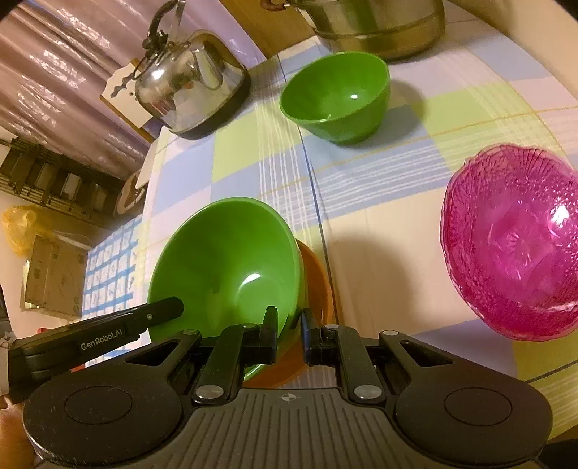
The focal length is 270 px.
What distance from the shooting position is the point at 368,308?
0.866 ft

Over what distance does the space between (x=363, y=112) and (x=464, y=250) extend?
7.00 inches

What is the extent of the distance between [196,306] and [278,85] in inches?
18.35

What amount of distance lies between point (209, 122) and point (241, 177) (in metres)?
0.180

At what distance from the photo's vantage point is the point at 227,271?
0.736 feet

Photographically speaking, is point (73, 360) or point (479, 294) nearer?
point (73, 360)

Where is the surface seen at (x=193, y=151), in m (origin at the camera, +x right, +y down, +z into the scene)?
(-0.210, -0.214, 0.532)

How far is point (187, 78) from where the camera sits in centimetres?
40.2

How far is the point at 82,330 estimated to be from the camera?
119mm

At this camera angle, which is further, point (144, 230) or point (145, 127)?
point (145, 127)

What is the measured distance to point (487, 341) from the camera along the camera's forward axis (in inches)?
7.55

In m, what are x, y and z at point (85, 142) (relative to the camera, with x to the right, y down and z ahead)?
(-1.531, -0.801, 1.462)

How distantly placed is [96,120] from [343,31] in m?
1.794

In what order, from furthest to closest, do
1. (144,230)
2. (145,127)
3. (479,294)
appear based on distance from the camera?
(145,127)
(144,230)
(479,294)

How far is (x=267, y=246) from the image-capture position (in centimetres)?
20.1

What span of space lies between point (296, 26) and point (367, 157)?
1.438 ft

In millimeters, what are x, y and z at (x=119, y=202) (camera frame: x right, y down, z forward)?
(-1394, -383, 1858)

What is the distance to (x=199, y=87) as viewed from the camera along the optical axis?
1.385 ft

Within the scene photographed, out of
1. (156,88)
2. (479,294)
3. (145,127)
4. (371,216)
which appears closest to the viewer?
(479,294)

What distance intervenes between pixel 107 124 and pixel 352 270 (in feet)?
6.279

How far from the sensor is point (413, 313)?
0.784 feet

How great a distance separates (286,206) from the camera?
361 millimetres
